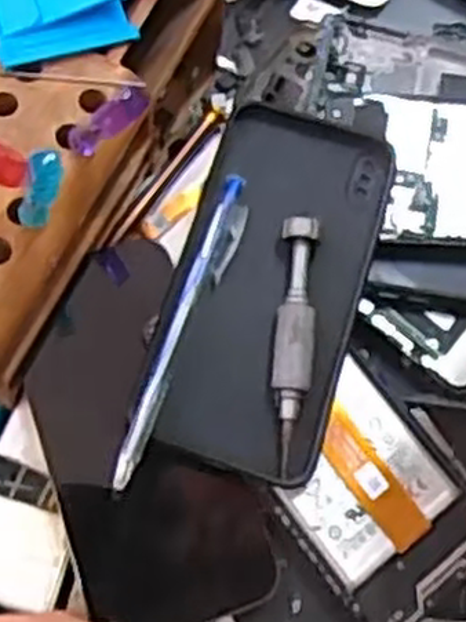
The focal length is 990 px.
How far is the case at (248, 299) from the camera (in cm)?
42.7
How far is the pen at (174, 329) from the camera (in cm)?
41.4
